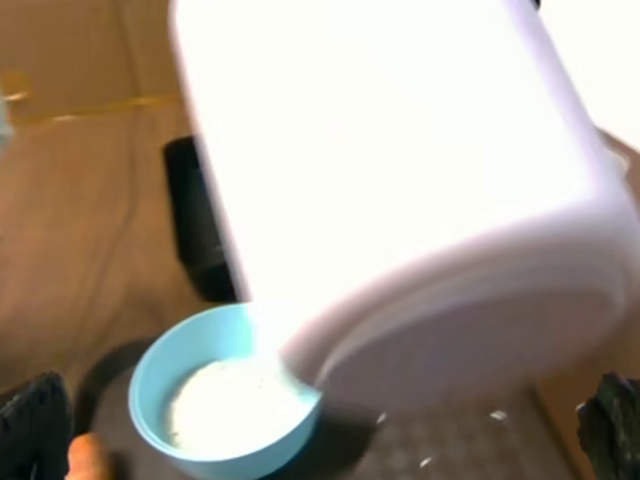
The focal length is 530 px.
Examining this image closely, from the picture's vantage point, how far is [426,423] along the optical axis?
0.343 m

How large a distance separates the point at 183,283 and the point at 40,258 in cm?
16.9

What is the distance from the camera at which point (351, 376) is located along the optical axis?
3.09 inches

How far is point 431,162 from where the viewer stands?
68 mm

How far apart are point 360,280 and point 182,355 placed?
1.079 feet

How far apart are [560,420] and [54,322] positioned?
401mm

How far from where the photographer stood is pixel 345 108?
0.074 metres

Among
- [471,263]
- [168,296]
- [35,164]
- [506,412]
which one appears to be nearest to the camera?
[471,263]

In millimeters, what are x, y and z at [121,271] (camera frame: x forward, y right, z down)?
(505, -188, 30)

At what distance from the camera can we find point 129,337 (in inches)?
17.03

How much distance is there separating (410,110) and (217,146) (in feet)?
0.115

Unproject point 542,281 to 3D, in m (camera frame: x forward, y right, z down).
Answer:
(0.068, 0.029, 0.005)

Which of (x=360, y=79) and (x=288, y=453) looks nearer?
(x=360, y=79)

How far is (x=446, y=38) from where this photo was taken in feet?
0.245

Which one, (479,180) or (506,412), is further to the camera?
(506,412)

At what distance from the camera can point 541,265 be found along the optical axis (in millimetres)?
66

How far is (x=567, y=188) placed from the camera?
65mm

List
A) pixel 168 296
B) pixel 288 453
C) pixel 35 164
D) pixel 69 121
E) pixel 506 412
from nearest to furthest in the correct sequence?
1. pixel 288 453
2. pixel 506 412
3. pixel 168 296
4. pixel 35 164
5. pixel 69 121

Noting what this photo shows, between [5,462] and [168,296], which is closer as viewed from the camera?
[5,462]

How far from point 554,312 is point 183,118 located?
810 millimetres

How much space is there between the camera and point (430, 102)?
71 millimetres

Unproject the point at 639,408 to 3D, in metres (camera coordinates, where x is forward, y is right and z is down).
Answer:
(0.080, 0.048, 0.025)
